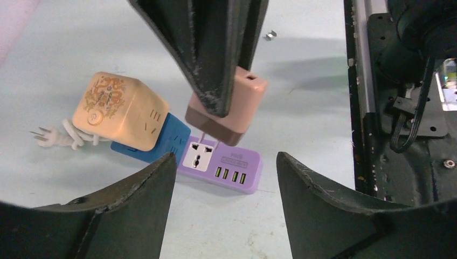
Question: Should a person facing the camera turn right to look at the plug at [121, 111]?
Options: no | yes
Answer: yes

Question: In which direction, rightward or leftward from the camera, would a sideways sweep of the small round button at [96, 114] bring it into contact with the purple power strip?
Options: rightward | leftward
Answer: rightward

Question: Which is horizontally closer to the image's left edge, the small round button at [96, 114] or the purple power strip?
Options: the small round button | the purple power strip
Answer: the small round button

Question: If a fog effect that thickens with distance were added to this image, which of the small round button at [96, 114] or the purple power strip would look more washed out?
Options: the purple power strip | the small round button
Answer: the purple power strip

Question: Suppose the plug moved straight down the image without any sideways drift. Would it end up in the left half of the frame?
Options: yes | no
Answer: yes

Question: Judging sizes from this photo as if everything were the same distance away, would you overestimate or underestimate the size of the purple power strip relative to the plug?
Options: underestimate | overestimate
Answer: underestimate

